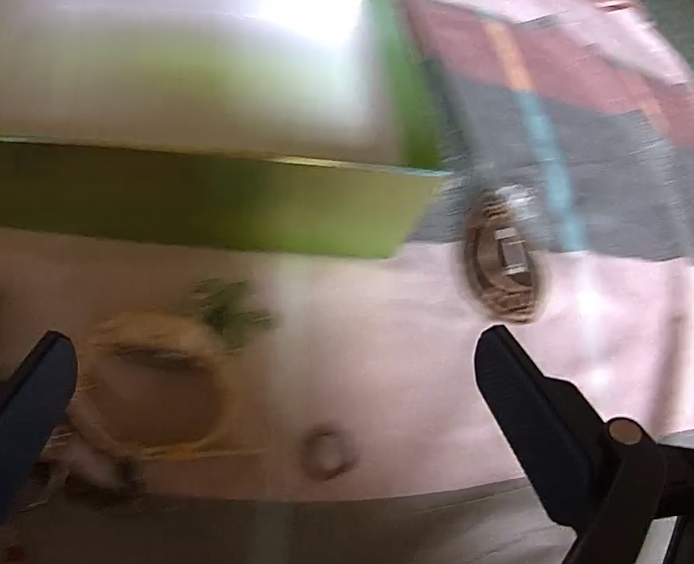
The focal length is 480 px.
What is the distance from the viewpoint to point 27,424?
0.248 ft

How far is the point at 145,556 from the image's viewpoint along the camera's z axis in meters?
0.159

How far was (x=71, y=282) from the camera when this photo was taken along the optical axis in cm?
19.7

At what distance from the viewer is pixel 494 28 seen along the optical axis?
399 millimetres

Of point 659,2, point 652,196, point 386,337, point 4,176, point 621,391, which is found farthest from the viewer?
point 659,2

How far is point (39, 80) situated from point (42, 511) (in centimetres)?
25.4

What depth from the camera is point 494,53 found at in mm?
375

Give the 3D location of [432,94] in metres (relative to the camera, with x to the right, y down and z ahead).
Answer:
(0.063, -0.129, 0.314)

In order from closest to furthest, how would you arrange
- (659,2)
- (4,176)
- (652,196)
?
(4,176) → (652,196) → (659,2)

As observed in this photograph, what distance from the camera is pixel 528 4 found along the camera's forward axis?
0.432m

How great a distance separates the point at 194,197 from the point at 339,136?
0.401 ft

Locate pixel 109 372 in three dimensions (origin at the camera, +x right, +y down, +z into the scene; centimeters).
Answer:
(-10.1, 4.3, 18.7)

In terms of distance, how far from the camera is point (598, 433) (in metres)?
0.076

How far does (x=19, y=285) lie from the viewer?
188mm

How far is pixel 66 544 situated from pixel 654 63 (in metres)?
0.733

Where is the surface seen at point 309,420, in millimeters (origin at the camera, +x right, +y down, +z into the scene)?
(-15, 61, 204)

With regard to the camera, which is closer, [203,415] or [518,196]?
[203,415]

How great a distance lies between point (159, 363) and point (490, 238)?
0.593 ft

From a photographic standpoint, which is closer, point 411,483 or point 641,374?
point 411,483

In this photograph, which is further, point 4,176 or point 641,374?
point 641,374

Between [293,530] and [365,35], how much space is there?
305 mm

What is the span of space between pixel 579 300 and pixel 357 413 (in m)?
0.159

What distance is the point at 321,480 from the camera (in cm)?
19.4
